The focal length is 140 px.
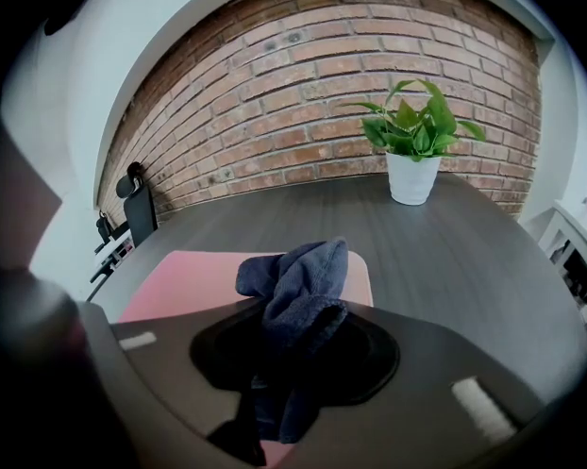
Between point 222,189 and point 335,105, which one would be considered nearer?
point 335,105

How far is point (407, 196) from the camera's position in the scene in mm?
222

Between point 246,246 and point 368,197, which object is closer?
point 246,246

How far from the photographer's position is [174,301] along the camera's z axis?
18.6 centimetres

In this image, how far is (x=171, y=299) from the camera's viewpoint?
19.0 cm

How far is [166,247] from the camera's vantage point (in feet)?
1.148

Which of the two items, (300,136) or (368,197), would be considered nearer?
(368,197)

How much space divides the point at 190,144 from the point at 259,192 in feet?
1.214

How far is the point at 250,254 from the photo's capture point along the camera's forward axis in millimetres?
237

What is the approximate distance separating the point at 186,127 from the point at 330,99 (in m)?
0.542

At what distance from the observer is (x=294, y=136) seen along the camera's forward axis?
0.367 metres

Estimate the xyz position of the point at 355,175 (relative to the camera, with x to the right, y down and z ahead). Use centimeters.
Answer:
(19.2, -18.1, 39.9)

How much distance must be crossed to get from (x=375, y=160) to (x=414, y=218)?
0.248 meters

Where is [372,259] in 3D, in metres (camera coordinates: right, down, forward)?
(0.101, 0.034, 0.168)

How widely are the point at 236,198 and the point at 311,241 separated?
40.2 centimetres

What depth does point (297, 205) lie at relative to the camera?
338 millimetres

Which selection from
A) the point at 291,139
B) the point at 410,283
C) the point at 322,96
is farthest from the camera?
the point at 291,139

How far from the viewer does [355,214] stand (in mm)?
252

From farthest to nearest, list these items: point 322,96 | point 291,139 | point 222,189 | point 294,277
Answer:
1. point 222,189
2. point 291,139
3. point 322,96
4. point 294,277

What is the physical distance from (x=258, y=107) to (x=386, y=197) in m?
0.435

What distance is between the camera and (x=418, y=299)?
11.1cm

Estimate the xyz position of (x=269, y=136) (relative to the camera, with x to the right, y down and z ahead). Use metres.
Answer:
(-0.076, -0.302, 0.381)

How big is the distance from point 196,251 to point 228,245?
0.092 m
